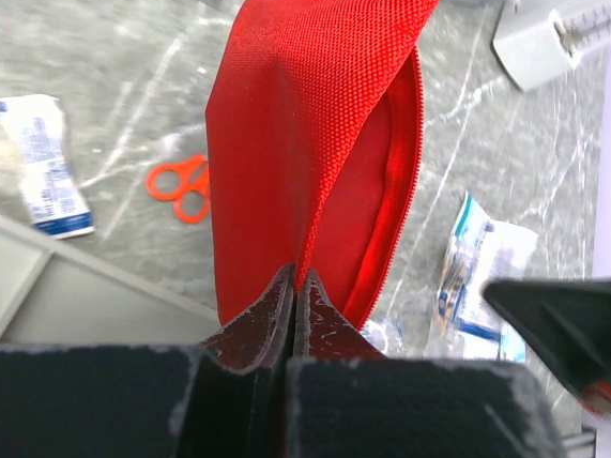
Question: How far is pixel x=241, y=153 from where the picture was taken? Measure in centimeters. Format: JSON
Answer: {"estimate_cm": 15.7}

Question: How far does pixel x=60, y=98 lie from the point of view of this shot? Measure in centimeters. Format: JSON
Answer: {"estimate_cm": 25.7}

Question: Pixel x=201, y=456 and pixel x=521, y=135: which is further from the camera? Format: JSON
Answer: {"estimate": "pixel x=521, y=135"}

Question: Does the camera see pixel x=184, y=329 from a shorter distance than pixel x=61, y=47? Format: JSON
Answer: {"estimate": false}

Question: i need the depth for pixel x=523, y=352
Measure in centimeters. Format: JSON
Answer: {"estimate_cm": 55.3}

